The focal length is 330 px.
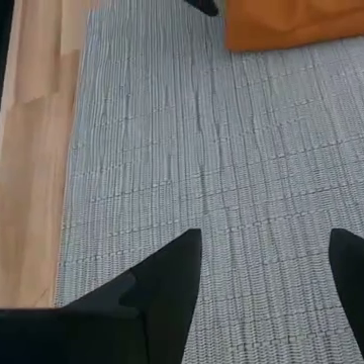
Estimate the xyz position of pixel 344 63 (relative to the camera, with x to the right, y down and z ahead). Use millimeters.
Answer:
(95, -70, 181)

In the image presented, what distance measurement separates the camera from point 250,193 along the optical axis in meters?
0.172

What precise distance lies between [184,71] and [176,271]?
17.9 cm

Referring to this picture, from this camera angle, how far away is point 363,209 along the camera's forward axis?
0.147 m

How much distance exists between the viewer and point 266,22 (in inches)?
7.42

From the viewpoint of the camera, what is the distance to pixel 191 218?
18.0 cm

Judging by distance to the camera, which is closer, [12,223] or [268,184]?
[268,184]

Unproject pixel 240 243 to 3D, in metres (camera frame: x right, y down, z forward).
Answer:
(0.030, 0.031, 0.164)

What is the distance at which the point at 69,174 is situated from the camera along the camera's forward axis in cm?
22.6

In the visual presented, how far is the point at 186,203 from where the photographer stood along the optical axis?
18.5cm

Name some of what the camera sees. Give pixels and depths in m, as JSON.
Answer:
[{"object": "weave", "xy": [293, 173], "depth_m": 0.168}]

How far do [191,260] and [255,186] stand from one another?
0.094 metres

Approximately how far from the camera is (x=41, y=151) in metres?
0.244

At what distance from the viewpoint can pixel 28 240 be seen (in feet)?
0.707

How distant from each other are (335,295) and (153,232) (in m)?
0.099

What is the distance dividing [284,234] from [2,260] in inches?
6.71

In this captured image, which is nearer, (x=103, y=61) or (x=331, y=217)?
(x=331, y=217)

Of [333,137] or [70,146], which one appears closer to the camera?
[333,137]
